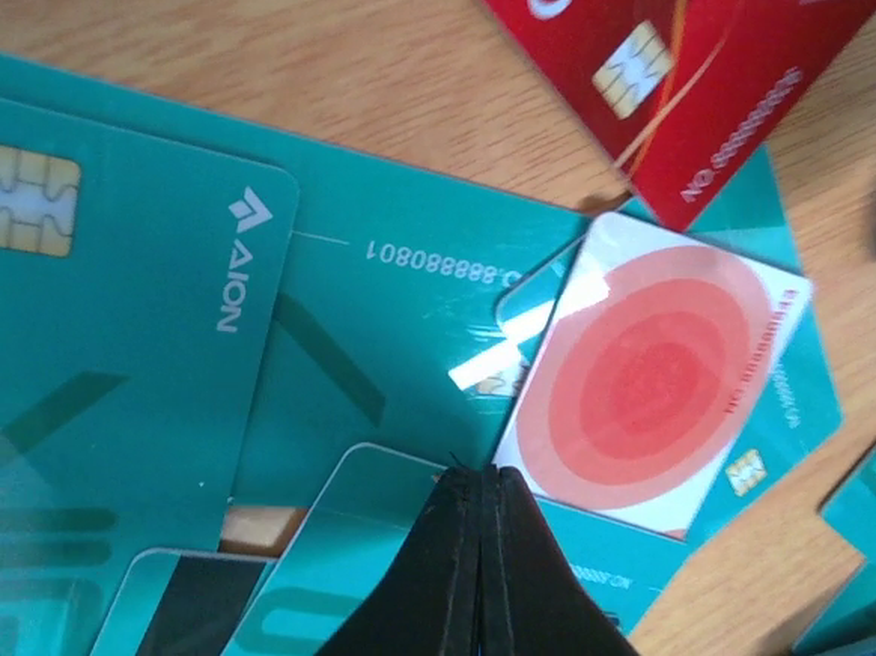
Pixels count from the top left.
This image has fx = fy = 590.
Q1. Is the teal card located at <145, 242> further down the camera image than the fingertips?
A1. no

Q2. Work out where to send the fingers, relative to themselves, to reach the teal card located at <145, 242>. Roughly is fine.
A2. 2 inches left / 2 inches up / 0 inches back

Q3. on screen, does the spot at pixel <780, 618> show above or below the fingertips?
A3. below

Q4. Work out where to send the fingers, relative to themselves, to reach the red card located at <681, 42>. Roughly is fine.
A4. 1 inch right / 3 inches up / 1 inch forward

